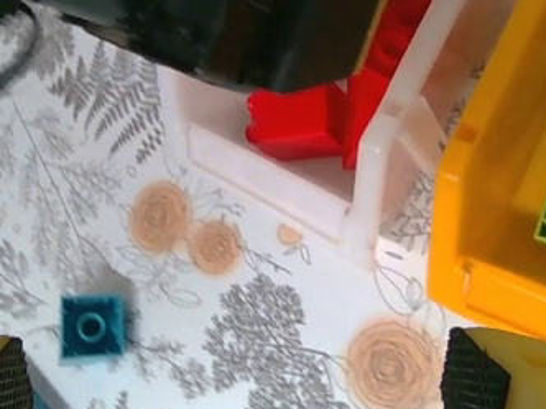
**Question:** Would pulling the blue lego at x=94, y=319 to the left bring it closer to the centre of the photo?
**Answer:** No

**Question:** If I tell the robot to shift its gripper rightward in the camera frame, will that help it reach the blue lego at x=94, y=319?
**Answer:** No

